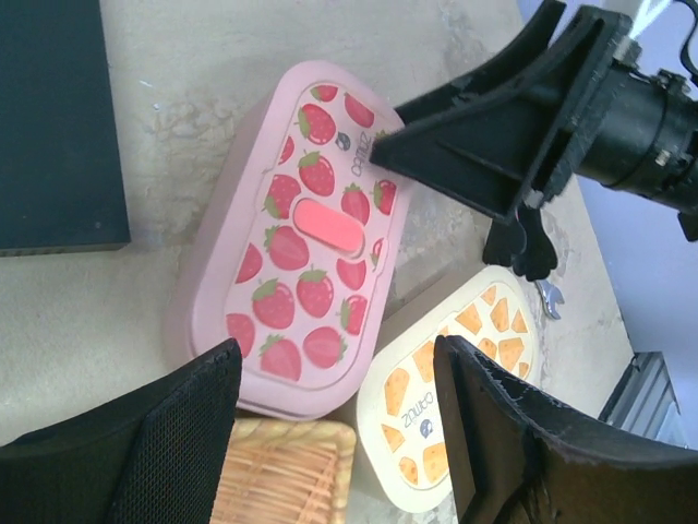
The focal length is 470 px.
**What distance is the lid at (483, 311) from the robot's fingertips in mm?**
roughly 203 mm

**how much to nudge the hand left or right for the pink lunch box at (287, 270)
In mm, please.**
32 mm left

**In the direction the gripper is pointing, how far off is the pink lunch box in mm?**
roughly 70 mm

